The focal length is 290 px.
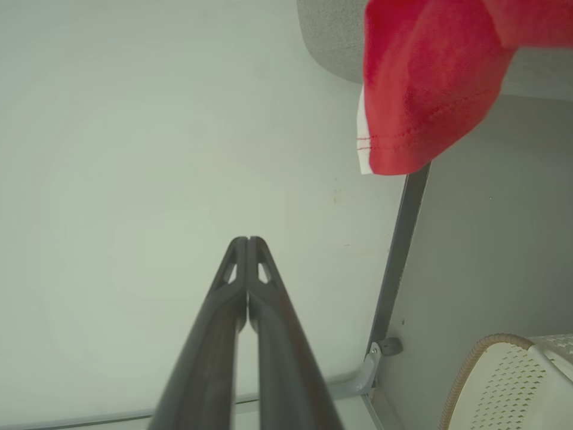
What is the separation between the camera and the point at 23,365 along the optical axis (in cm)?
63.2

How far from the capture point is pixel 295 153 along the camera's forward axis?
0.594 metres

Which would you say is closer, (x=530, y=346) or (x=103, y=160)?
(x=530, y=346)

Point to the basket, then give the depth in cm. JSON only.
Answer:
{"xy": [535, 382], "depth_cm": 45.2}

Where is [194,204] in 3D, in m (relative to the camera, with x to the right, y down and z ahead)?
(-0.188, -0.022, 0.585)

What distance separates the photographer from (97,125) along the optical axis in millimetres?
475

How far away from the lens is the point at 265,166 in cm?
59.0

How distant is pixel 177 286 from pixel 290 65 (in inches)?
20.30

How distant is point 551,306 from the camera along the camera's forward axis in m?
0.449

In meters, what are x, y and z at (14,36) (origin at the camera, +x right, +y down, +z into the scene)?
(-0.396, -0.263, 0.390)

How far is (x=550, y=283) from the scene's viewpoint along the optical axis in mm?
449

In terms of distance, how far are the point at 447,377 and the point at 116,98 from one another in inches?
34.72

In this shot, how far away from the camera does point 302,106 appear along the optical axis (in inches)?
21.94

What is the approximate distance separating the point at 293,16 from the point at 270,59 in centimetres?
7.2

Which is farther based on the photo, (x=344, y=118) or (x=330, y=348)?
(x=330, y=348)

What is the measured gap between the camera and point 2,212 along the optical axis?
1.566 ft

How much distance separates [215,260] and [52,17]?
49.7 centimetres

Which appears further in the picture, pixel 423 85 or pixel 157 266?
pixel 157 266
